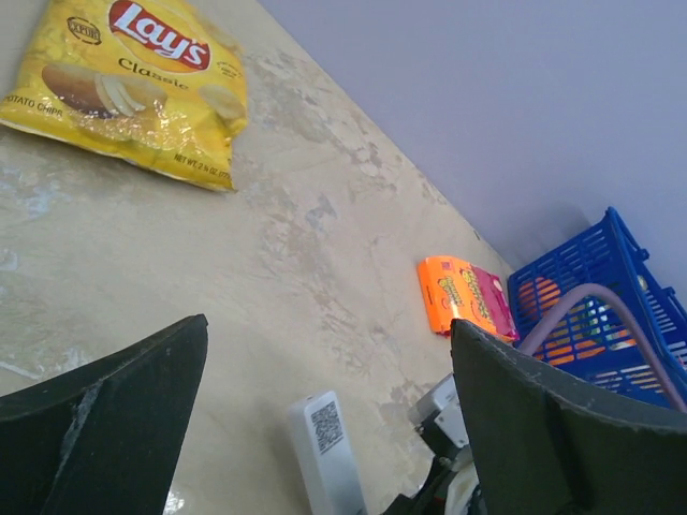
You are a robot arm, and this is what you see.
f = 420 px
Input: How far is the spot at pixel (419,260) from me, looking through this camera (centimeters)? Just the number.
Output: 59
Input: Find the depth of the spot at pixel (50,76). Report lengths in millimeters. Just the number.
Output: 281
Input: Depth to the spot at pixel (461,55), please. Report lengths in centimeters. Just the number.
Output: 58
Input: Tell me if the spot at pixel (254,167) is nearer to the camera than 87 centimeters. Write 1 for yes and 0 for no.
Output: 1
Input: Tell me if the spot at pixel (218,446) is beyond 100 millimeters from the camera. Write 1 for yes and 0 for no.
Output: 1
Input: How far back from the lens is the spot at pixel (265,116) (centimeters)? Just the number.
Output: 48
